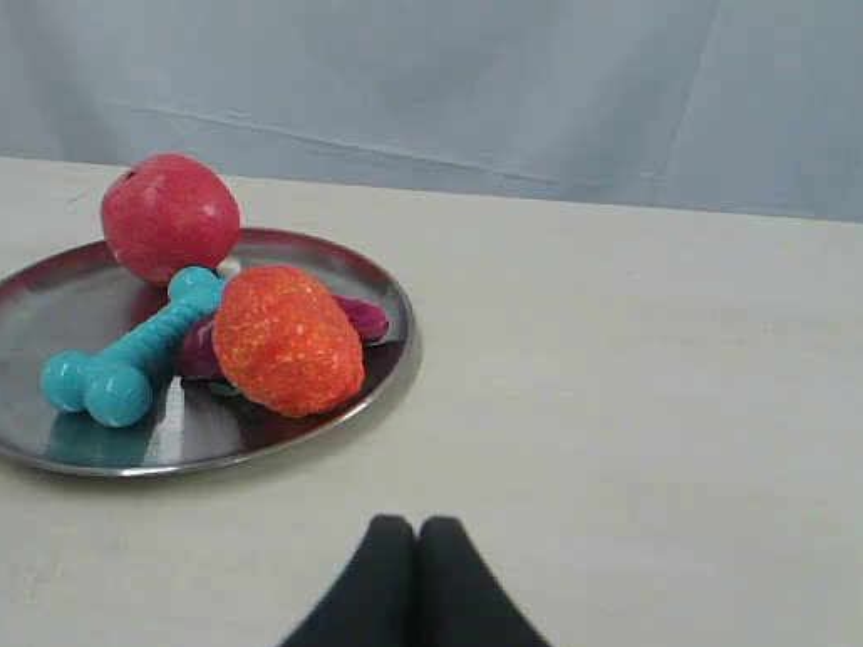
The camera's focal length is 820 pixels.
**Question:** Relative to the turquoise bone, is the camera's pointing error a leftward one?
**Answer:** no

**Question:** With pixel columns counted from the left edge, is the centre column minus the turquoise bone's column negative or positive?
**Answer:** positive

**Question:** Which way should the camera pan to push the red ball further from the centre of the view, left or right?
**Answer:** right

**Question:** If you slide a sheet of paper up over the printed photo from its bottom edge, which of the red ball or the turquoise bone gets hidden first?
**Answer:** the turquoise bone

